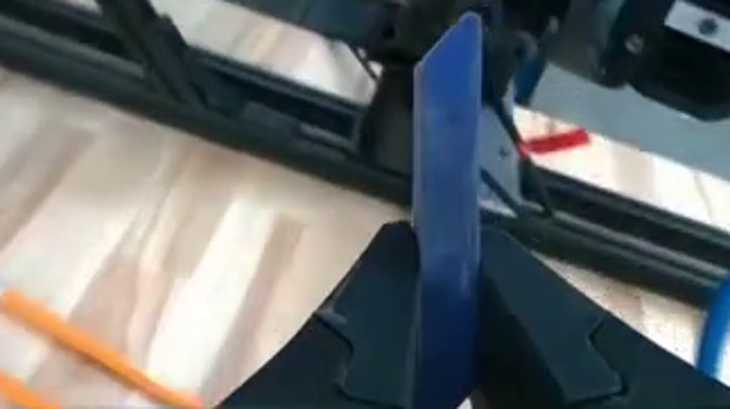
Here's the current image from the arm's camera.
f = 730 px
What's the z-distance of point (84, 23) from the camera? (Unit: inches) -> Close to 19.1 in.
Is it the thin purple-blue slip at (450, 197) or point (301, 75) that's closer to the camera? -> It looks like the thin purple-blue slip at (450, 197) is nearer.
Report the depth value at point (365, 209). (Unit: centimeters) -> Its depth is about 46.1 cm.
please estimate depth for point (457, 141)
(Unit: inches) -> Looks like 3.7 in.
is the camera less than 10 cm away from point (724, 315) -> Nope.
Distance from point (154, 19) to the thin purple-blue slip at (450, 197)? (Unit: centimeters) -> roughly 37.9 cm
